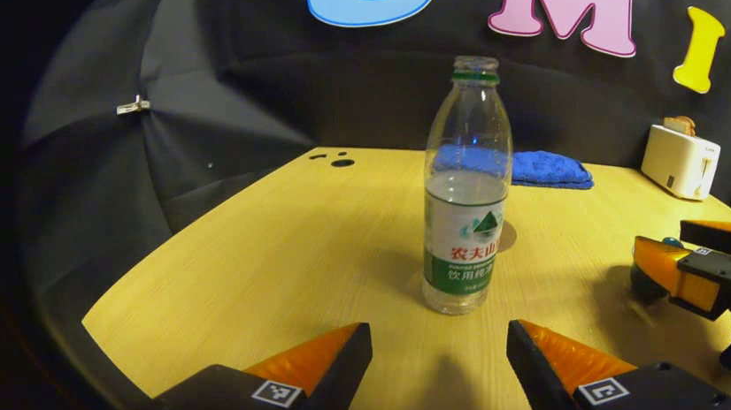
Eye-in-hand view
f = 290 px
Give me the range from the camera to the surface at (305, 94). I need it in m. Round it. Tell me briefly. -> The surface at (305, 94) has a depth from the camera of 0.61 m.
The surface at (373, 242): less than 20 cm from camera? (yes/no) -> no
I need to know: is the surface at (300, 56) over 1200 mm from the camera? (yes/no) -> no
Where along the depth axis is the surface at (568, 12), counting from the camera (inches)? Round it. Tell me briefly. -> Along the camera's viewing axis, the surface at (568, 12) is 12 in out.
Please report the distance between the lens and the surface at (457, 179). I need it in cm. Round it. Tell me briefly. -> The distance between the lens and the surface at (457, 179) is 17 cm.
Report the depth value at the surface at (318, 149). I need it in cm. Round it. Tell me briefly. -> Measured from the camera, the surface at (318, 149) is 71 cm away.
